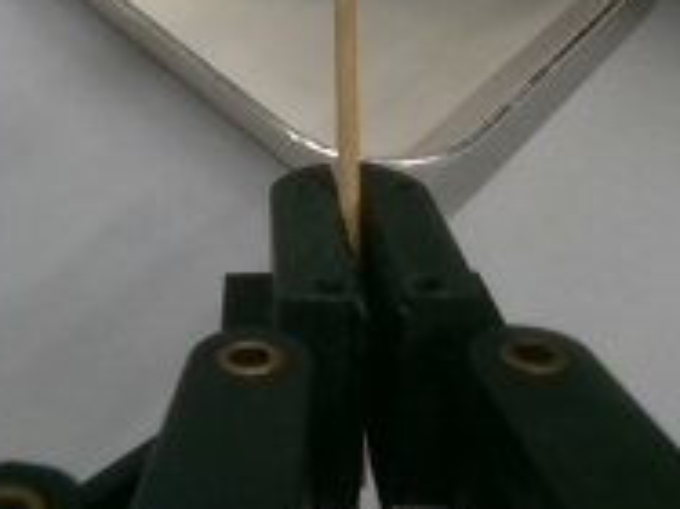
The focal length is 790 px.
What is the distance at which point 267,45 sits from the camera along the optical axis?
0.19m

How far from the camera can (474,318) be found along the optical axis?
74 millimetres

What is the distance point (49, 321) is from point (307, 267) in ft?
0.26

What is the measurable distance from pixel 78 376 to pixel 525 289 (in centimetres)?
9.2

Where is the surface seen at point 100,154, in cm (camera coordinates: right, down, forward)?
(-5.1, -2.1, 16.3)

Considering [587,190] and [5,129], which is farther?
[587,190]

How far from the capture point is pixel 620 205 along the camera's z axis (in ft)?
0.62

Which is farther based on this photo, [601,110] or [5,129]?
[601,110]

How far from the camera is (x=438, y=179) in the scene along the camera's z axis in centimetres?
18.1

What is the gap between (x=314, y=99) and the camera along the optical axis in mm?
183

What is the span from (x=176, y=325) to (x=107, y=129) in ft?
0.16

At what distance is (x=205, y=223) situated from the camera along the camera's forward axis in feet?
0.53

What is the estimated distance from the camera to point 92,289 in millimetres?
147

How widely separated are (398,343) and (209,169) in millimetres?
103

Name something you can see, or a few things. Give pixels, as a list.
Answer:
- thin wooden skewer (343,59)

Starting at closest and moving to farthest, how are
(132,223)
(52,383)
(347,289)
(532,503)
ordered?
(532,503), (347,289), (52,383), (132,223)

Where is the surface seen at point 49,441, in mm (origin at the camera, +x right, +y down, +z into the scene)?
(-49, 31, 131)

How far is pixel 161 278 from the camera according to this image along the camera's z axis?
0.15 meters
